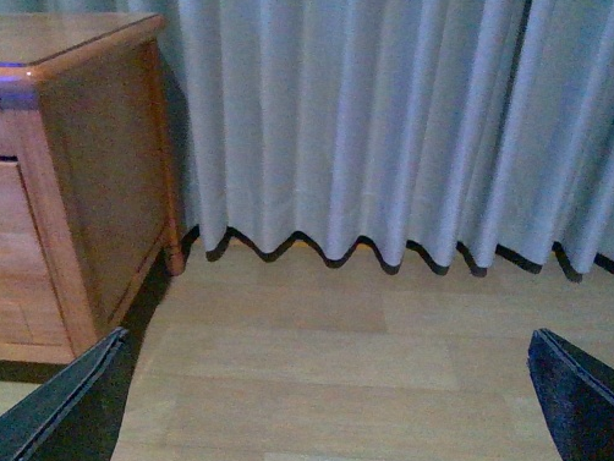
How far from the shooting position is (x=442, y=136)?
92.4cm

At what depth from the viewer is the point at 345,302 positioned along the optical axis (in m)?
0.985

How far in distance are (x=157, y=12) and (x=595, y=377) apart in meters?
0.863

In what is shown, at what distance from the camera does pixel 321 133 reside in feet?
3.067

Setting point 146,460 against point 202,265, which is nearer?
point 146,460

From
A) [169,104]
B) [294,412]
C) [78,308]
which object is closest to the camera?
[78,308]

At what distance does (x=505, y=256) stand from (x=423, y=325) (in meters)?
0.347

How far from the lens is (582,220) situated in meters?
0.993

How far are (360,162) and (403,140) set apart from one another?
9.4 cm

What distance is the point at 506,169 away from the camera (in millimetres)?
910

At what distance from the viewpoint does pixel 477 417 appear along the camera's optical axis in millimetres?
745

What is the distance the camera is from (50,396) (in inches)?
2.97

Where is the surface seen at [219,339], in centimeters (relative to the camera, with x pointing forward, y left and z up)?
(87.8, 15.9, -19.8)

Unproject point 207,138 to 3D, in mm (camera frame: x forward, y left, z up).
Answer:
(917, 189, 173)

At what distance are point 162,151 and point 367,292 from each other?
49.5 cm

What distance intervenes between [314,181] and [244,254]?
264 millimetres

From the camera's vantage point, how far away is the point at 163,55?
0.864 m

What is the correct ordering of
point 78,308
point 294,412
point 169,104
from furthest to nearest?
point 169,104 > point 294,412 > point 78,308

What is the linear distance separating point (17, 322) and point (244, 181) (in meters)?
0.506

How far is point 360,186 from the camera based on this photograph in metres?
0.988

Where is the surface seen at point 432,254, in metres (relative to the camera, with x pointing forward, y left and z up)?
(1.060, -0.269, -0.053)

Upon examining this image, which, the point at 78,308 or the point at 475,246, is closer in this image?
the point at 78,308

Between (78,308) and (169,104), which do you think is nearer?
(78,308)
